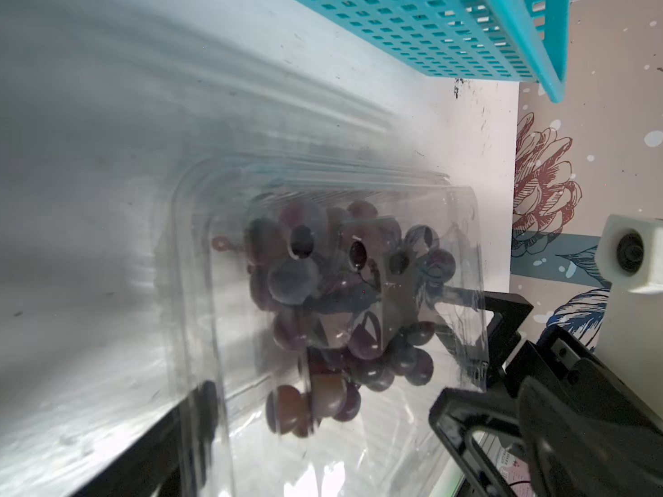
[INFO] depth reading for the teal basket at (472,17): 14 cm
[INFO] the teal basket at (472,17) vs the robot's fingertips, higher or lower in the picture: higher
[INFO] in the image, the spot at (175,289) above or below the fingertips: above
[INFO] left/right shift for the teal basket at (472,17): 5 cm to the right
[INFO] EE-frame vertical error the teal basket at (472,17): 10 cm up
